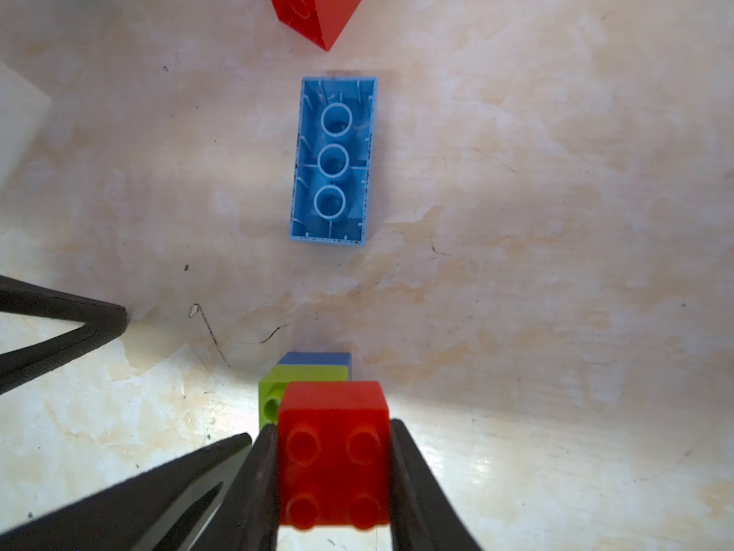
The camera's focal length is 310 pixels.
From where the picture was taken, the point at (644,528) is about 5.7 in away.
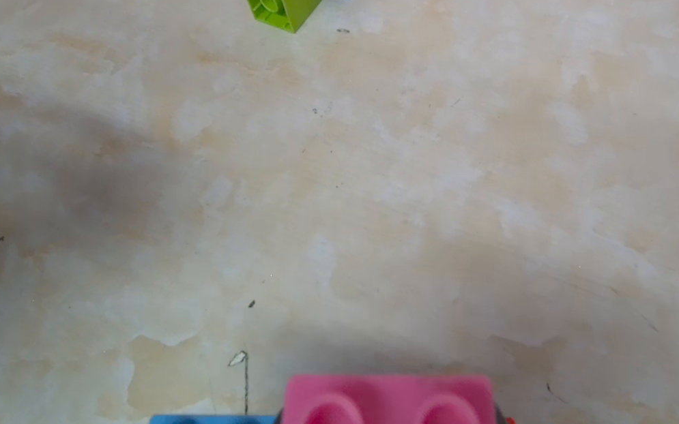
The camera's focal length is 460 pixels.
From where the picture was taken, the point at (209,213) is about 9.3 in away.
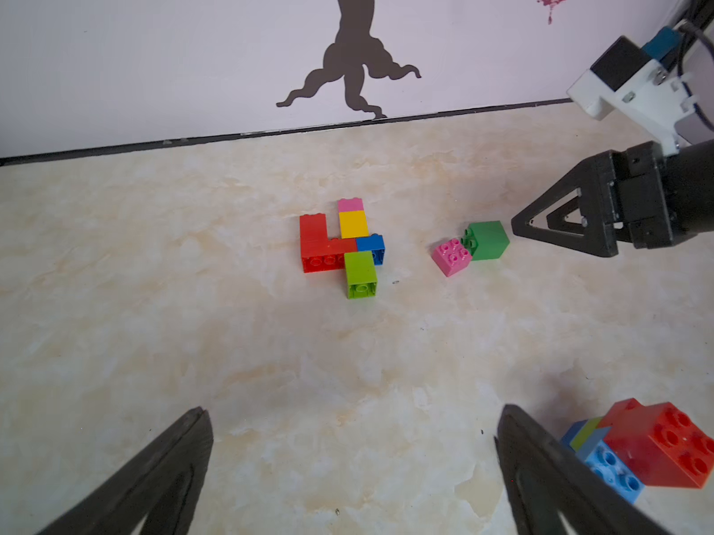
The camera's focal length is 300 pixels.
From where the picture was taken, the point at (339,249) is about 13.2 in away.
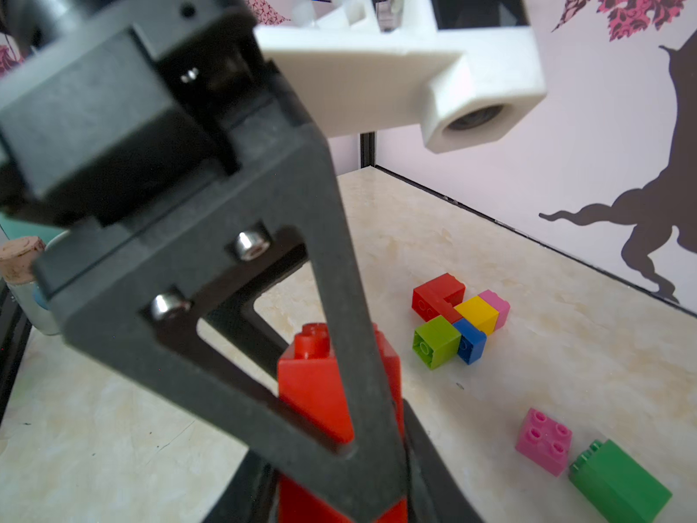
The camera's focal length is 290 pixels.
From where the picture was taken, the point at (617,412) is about 11.2 in away.
